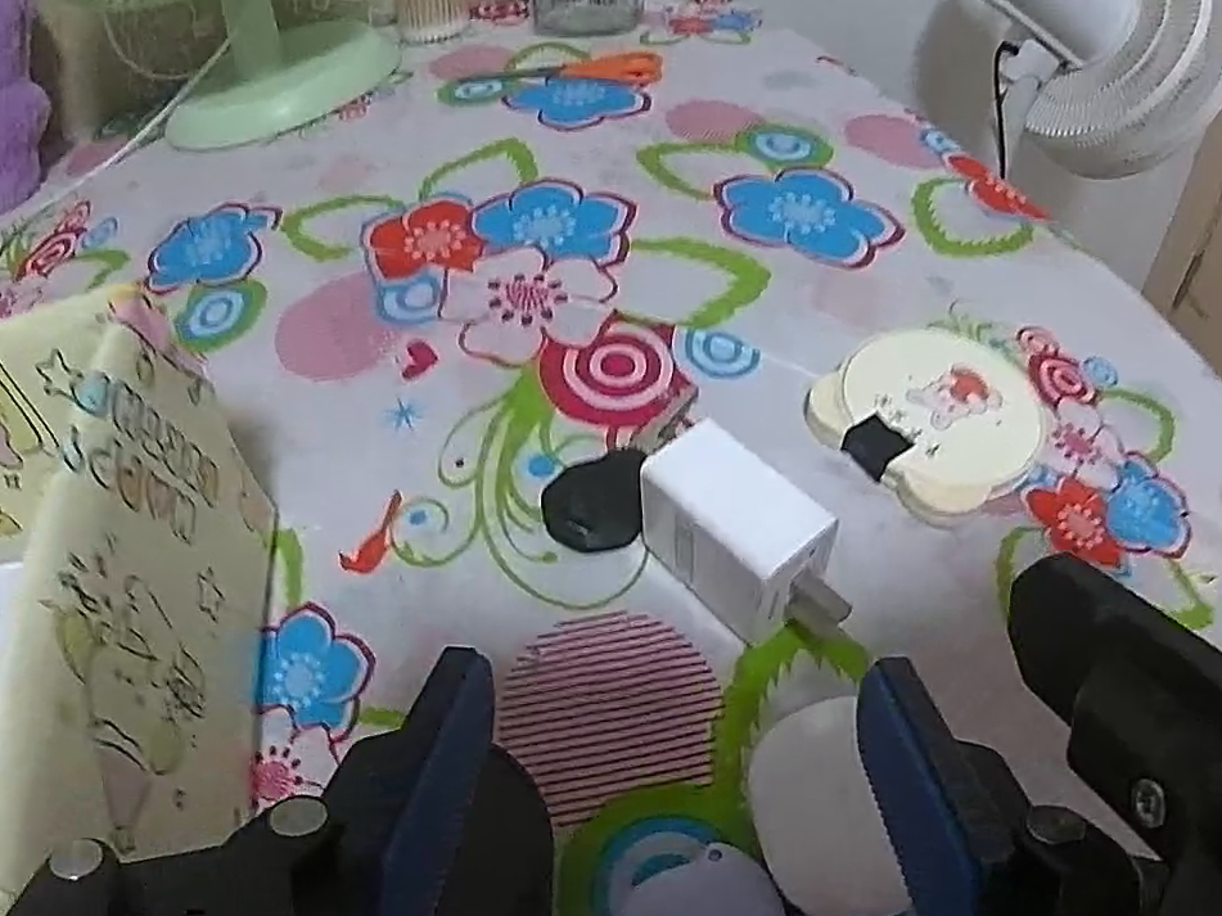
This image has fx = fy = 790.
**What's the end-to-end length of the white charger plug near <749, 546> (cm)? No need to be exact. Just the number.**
6

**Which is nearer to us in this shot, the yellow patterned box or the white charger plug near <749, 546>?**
yellow patterned box

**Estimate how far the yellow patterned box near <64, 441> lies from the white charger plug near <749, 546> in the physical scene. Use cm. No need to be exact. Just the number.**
15

